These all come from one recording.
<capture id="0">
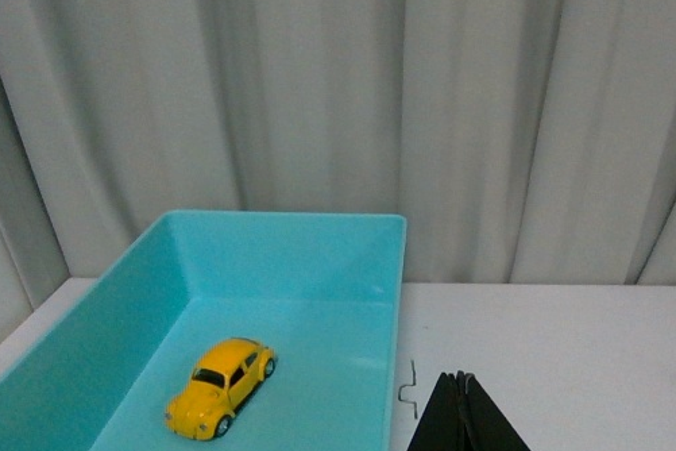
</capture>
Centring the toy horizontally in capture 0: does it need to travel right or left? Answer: right
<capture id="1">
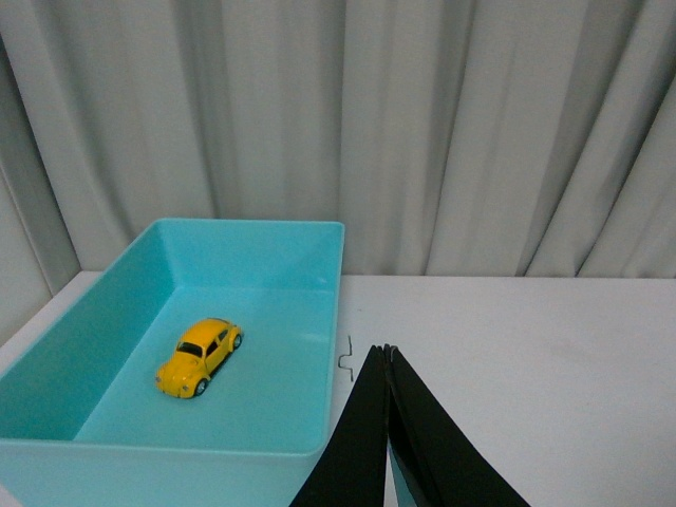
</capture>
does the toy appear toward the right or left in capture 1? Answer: left
